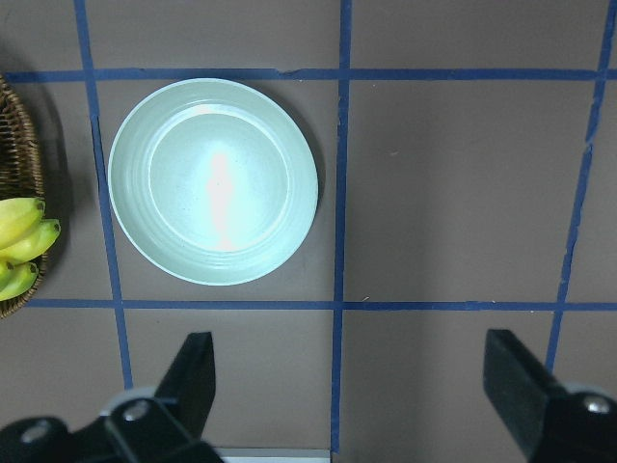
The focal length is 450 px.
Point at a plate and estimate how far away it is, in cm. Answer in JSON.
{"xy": [213, 176], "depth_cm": 44.3}
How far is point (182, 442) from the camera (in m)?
0.08
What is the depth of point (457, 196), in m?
0.45
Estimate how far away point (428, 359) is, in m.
0.51
